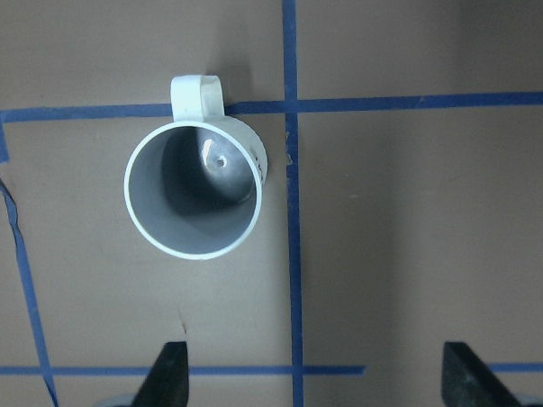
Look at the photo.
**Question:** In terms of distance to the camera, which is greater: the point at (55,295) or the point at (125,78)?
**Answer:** point at (55,295)

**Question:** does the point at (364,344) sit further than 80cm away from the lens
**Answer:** No

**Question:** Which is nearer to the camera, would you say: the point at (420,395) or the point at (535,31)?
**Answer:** point at (535,31)

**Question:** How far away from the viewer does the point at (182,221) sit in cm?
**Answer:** 30.1

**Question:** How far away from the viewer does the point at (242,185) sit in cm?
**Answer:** 34.4

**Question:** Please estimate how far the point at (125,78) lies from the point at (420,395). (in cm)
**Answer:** 38.3

